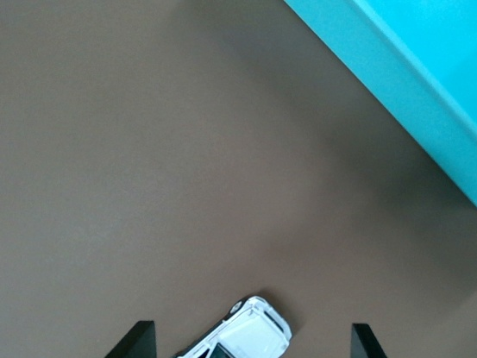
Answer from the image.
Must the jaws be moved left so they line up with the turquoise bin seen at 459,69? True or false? false
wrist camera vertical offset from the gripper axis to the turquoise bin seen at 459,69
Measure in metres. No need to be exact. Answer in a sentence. According to the wrist camera, the turquoise bin seen at 459,69 sits relative to the claw's center line at 0.16 meters up.
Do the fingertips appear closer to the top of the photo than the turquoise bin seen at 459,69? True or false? False.
